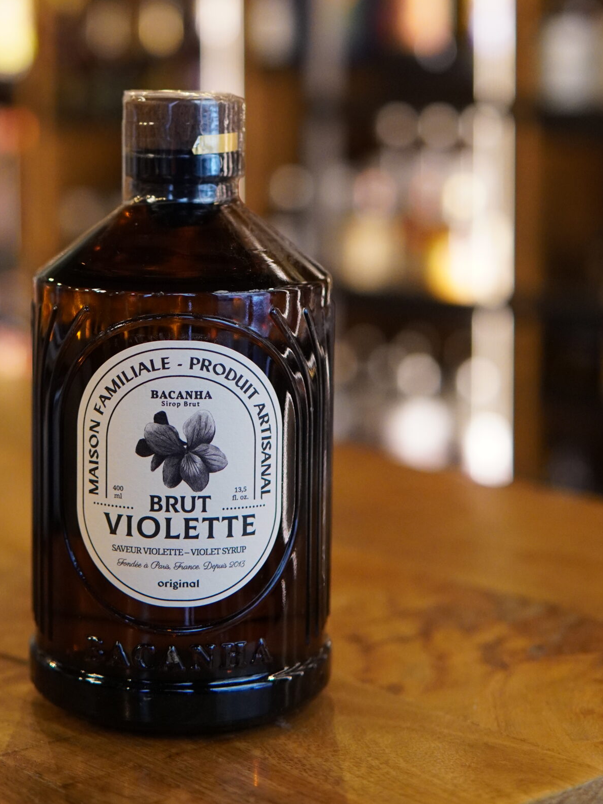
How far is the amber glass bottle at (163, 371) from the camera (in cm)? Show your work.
Edge pixels: (187, 93), (179, 731)
Actual span ~ 16.7 cm
Span in pixels = sqrt((187 - 179)**2 + (731 - 93)**2) = 638 px
Focal length ~ 1630 px
Depth = focal length * actual span / span in pixels = 1630 * 16.7 / 638 = 42.7 cm
